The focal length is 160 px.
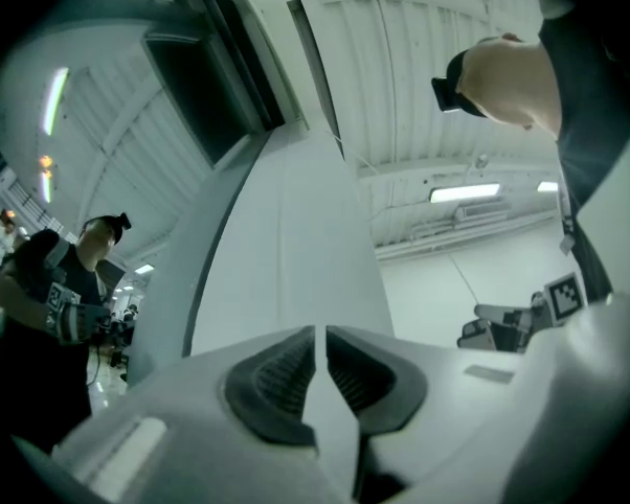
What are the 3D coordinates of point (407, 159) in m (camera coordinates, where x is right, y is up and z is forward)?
(1.012, 1.012, 1.428)

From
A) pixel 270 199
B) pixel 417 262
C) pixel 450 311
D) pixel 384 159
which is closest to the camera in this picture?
pixel 270 199

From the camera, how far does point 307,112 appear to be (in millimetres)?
881

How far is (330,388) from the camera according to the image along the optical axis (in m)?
0.16

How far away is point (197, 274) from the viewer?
320mm

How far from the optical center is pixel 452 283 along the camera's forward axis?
82.40 inches

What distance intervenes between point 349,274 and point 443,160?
207.3cm

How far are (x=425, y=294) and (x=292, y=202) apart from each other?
2674 mm

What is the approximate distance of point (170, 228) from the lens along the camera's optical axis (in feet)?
6.55

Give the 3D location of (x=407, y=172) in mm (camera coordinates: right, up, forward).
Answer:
(962, 832, 1395)

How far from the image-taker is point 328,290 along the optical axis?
22.8 cm

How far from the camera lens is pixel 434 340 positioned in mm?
1775

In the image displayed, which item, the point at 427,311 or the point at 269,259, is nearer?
the point at 269,259

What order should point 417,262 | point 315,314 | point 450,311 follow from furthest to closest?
1. point 417,262
2. point 450,311
3. point 315,314

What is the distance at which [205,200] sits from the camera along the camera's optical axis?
1.773ft

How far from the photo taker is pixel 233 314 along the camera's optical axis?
0.24 m

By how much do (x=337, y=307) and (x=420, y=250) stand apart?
2.80m

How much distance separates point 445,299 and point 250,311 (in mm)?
2882

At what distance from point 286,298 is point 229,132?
1061 millimetres

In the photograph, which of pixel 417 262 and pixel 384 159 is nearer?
pixel 384 159

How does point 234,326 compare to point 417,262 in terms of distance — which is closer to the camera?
point 234,326

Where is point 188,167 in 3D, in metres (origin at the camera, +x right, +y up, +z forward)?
(-1.459, 0.976, 1.401)

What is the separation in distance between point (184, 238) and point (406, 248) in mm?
2665
